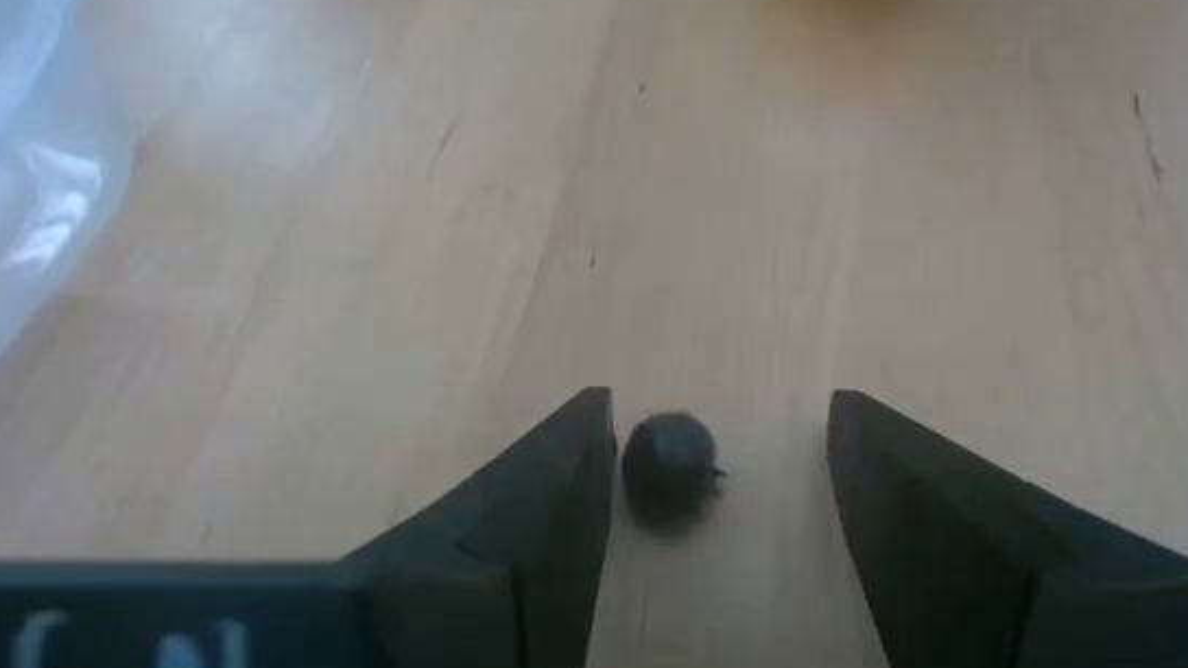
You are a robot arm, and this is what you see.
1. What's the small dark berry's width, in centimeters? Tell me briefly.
roughly 1.4 centimeters
